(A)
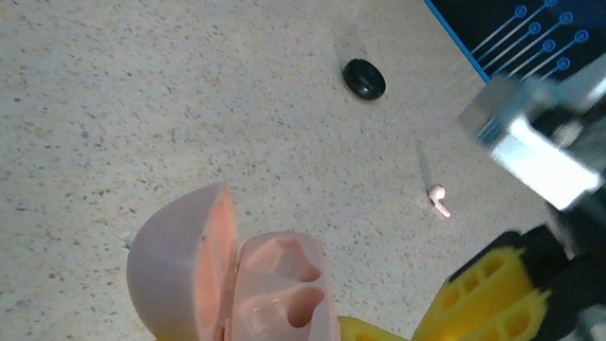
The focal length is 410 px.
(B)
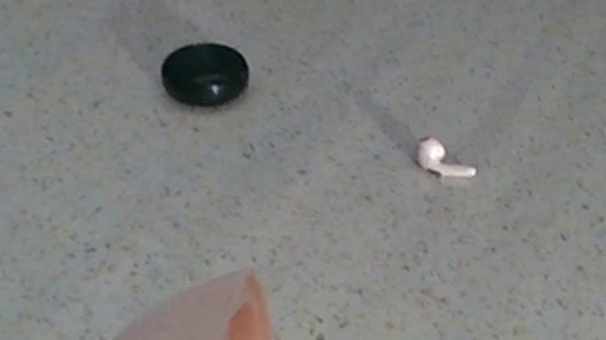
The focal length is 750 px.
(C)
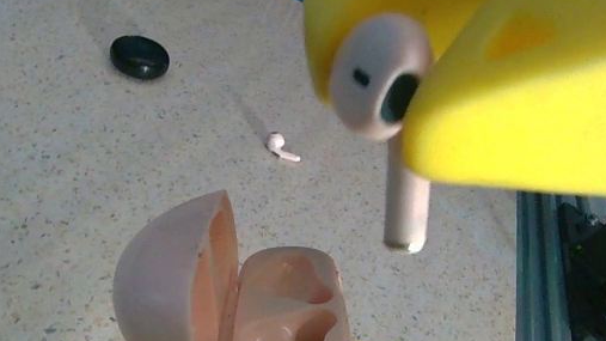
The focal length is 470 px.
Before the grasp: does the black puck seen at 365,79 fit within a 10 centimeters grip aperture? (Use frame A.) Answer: yes
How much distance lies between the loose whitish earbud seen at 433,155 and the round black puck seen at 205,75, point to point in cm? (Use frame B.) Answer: 13.4 centimeters
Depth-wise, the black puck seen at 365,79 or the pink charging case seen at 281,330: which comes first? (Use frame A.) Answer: the pink charging case
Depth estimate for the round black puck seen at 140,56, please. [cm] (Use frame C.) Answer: 38.6 centimeters
